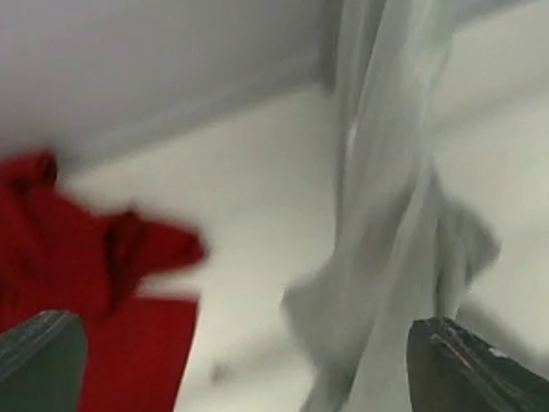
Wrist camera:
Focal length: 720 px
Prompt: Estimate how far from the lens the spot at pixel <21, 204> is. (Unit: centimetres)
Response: 61.9 cm.

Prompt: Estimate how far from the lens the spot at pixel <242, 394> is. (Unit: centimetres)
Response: 59.4 cm.

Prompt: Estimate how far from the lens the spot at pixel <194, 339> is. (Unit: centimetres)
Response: 62.5 cm.

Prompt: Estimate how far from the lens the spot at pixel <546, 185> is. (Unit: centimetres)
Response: 68.9 cm.

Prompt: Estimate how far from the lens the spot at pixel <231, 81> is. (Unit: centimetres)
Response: 75.7 cm.

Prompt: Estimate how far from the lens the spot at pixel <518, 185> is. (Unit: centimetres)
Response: 69.2 cm.

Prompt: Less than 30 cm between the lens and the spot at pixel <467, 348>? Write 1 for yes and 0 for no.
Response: 1

